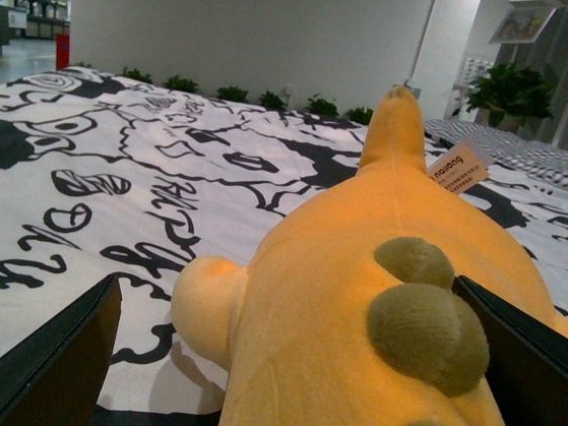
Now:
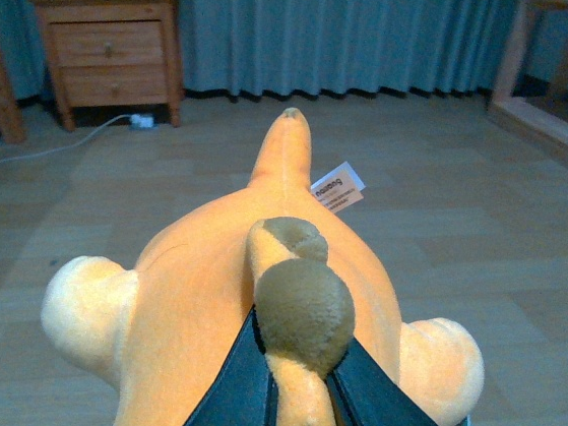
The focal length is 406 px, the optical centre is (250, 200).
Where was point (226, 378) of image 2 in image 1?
on the gripper
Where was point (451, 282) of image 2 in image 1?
out of view
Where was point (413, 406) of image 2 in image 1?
on the gripper
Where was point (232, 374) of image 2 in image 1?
on the gripper
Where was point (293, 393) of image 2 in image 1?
moved
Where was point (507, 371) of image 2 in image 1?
out of view
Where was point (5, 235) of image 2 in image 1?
out of view
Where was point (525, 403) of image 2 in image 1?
out of view
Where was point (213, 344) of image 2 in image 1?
moved
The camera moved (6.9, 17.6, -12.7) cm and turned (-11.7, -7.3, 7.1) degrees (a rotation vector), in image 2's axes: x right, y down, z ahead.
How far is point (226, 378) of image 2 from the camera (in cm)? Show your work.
Match in image 1: it moves with the camera, so can't triangulate
Depth ~ 6.7 cm
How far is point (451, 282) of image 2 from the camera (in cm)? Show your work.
Match in image 1: out of view, so can't triangulate
Depth ~ 85.5 cm
